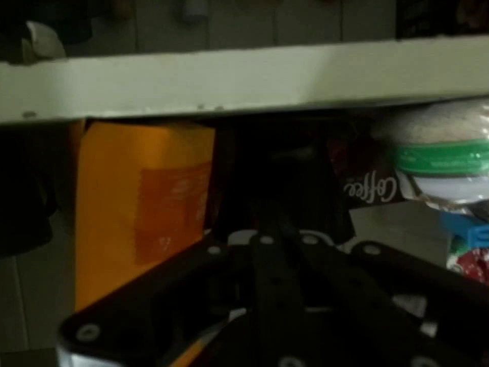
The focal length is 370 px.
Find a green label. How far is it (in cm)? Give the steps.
Location: (473, 157)
Edge pixels: (457, 142), (460, 174)
Apparent size = √((460 − 457)² + (174 − 142)²) = 32 px
True size ≈ 1.9 cm
Depth = focal length × true size ÷ apparent size = 370 × 1.9 ÷ 32 = 22.0 cm
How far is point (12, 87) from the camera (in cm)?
13.4
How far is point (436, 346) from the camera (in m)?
0.07
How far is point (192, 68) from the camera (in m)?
0.14
